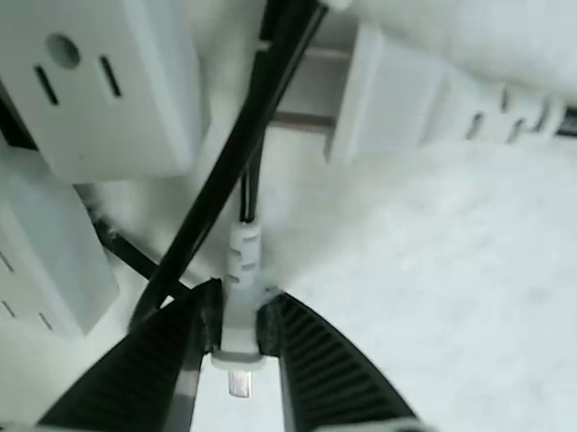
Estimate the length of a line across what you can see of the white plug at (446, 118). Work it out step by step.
Physical size ≈ 3.7 cm
Endpoints: (345, 92), (539, 142)
Size in the image = √((539 − 345)² + (142 − 92)²) = 200 px
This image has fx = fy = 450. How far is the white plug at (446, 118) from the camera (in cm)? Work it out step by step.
Distance from the camera = focal length × physical size / size in the image = 450 × 3.7 / 200 = 8.3 cm
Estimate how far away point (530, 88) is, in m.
0.08
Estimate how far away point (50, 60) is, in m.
0.07
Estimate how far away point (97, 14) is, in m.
0.06
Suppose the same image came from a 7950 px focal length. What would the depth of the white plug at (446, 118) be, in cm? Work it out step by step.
Distance from the camera = focal length × physical size / size in the image = 7950 × 3.7 / 200 = 147.1 cm
